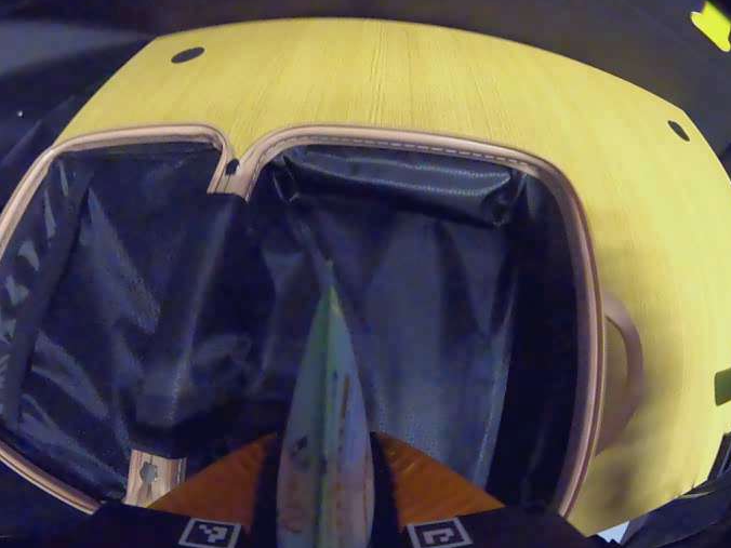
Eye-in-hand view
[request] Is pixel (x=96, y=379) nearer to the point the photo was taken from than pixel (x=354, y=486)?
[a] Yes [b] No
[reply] [b] No
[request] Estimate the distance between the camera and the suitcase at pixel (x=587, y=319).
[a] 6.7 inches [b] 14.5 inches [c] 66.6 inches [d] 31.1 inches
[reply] [a] 6.7 inches
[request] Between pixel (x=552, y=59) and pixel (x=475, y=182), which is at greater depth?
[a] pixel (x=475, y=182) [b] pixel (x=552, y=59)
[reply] [b] pixel (x=552, y=59)
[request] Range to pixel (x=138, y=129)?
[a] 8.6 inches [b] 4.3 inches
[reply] [a] 8.6 inches
